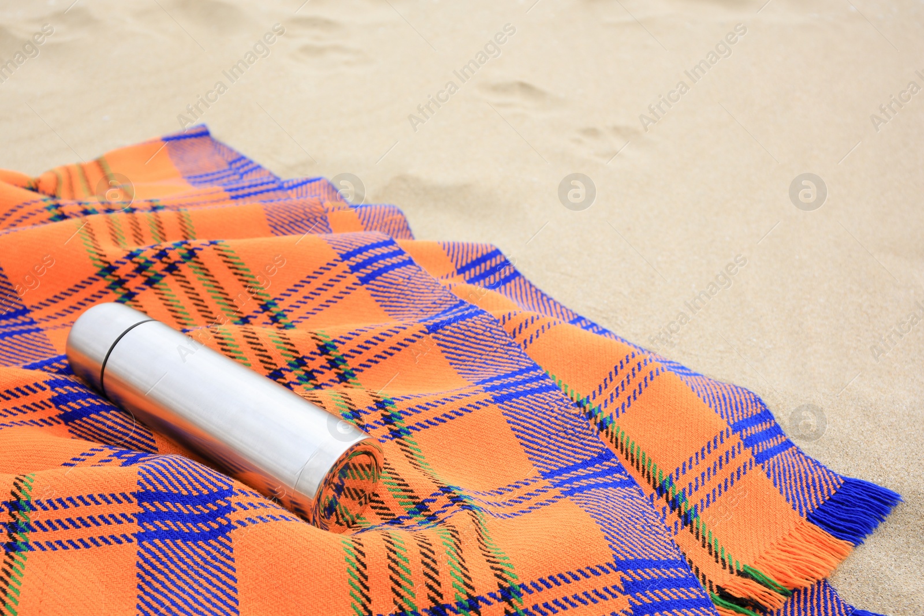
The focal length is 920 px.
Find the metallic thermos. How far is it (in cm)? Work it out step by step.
Location: (227, 412)
Opposite edges: (75, 326), (369, 495)
Size in the image = √((369 − 75)² + (495 − 326)²) = 339 px
Real size ≈ 23.9 cm
Distance from the camera = focal length × real size / size in the image = 920 × 23.9 / 339 = 64.9 cm
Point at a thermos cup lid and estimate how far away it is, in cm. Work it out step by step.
Location: (99, 338)
Opposite edges: (74, 373), (124, 304)
Size in the image = √((124 − 74)² + (373 − 304)²) = 85 px
Real size ≈ 6.4 cm
Distance from the camera = focal length × real size / size in the image = 920 × 6.4 / 85 = 69.3 cm
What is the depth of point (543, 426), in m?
0.737
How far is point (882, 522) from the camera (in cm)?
76.5
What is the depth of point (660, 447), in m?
0.755
